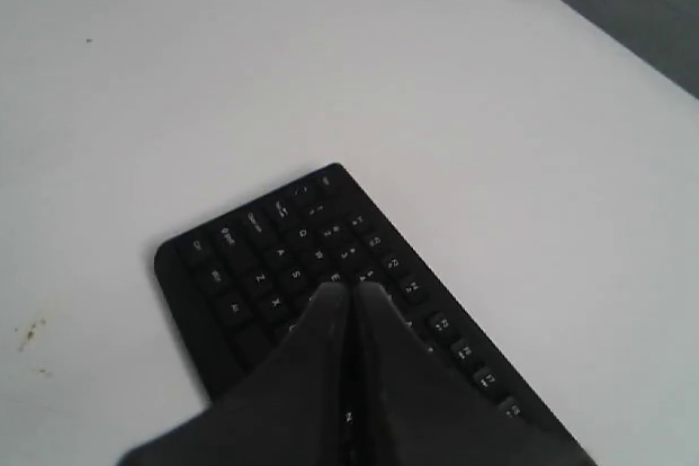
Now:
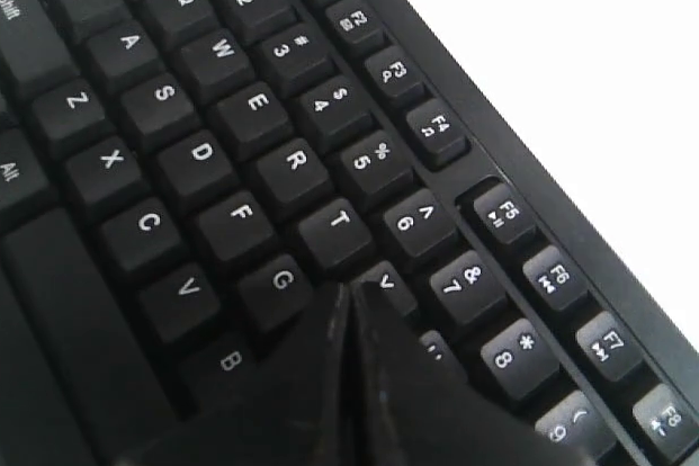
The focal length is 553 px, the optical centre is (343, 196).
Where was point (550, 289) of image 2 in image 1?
[463, 357]
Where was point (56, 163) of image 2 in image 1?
[253, 304]
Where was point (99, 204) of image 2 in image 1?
[272, 321]
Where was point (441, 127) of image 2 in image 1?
[414, 287]
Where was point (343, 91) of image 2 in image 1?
[371, 272]
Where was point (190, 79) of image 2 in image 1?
[306, 268]
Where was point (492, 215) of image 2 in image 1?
[437, 325]
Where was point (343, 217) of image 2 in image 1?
hidden
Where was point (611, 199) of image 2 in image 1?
[500, 322]
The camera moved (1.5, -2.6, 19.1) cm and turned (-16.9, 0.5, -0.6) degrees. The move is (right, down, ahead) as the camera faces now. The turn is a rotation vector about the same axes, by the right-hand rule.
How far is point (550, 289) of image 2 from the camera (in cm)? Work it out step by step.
In image 1: (463, 357)
Lens distortion: small
Without the rotation = (463, 357) rotated by (16.9, -0.5, 0.6) degrees = (452, 191)
Shift in x = 452 − 550 = -98 px
Pixels from centre = 452 − 343 = 109 px
Depth = (focal length × move right − pixels from centre × move ahead) ÷ shift = (553 × 1.5 − 109 × 19.1) ÷ (-98) = (829.5 − 2081.9) ÷ (-98) = -1252.4 ÷ (-98) = 12.8 cm
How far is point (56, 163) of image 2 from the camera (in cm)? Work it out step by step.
In image 1: (253, 304)
Lens distortion: small
Without the rotation = (253, 304) rotated by (16.9, -0.5, 0.6) degrees = (249, 138)
Shift in x = 249 − 56 = 193 px
Pixels from centre = 249 − 343 = -94 px
Depth = (focal length × move right − pixels from centre × move ahead) ÷ shift = (553 × 1.5 − (-94) × 19.1) ÷ 193 = (829.5 − (-1795.4)) ÷ 193 = 2624.9 ÷ 193 = 13.6 cm
